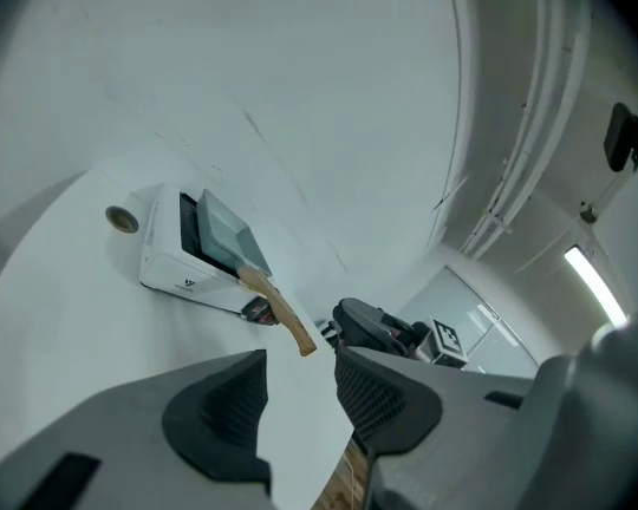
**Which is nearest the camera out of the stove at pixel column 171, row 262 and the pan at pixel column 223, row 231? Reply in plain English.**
The stove, it seems.

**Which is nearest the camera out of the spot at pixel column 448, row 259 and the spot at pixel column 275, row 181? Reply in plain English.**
The spot at pixel column 275, row 181, it seems.

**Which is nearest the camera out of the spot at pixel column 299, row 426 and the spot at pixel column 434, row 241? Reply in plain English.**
The spot at pixel column 299, row 426, it seems.

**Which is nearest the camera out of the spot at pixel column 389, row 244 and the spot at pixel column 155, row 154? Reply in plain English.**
The spot at pixel column 155, row 154, it seems.

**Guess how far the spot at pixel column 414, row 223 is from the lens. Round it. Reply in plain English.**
Approximately 54 inches.

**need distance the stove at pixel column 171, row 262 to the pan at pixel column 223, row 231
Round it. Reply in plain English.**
Looks like 9 inches.

